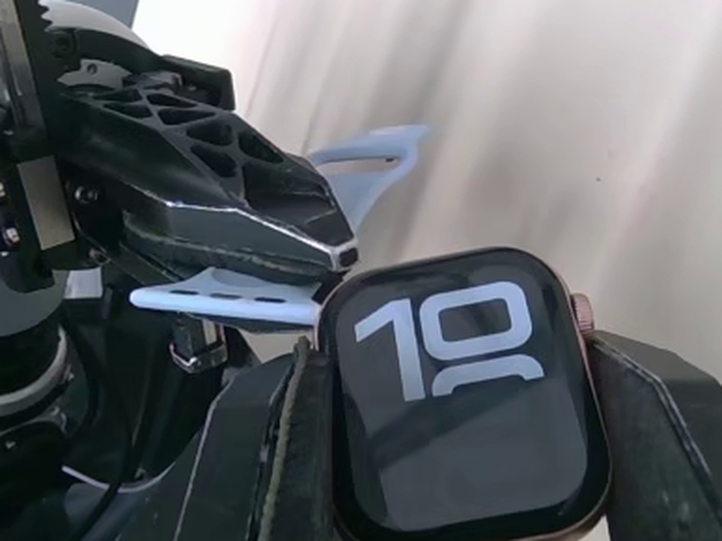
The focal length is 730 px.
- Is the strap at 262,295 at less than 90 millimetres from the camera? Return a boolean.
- False
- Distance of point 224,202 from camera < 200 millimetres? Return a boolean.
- True
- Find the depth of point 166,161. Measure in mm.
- 128 millimetres.
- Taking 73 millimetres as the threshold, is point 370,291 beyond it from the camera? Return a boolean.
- True
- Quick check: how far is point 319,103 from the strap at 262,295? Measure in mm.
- 210 millimetres.
